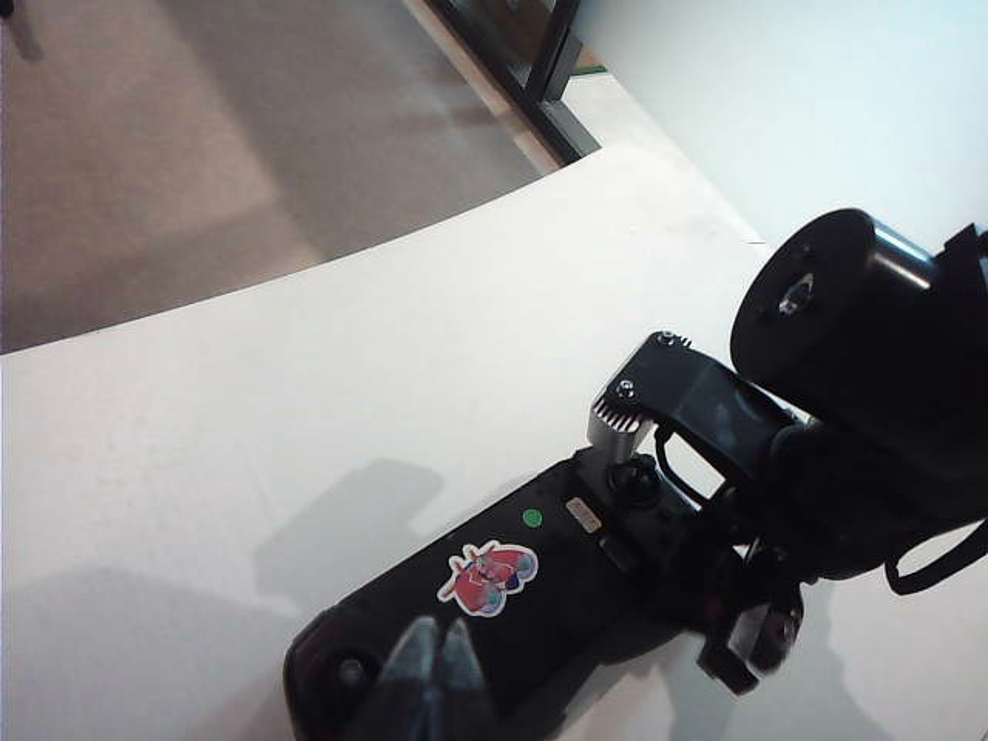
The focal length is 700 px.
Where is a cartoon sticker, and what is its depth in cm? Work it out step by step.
Pixel: (491, 571)
Endpoints: (449, 564), (522, 589)
Size in the image = sqrt((522 - 449)**2 + (589 - 564)**2) = 77 px
Real size ~ 3.6 cm
Distance from the camera = focal length * real size / size in the image = 700 * 3.6 / 77 = 32.7 cm
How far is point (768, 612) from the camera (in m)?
0.309
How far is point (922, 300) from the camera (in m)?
0.212
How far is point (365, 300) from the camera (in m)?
0.440
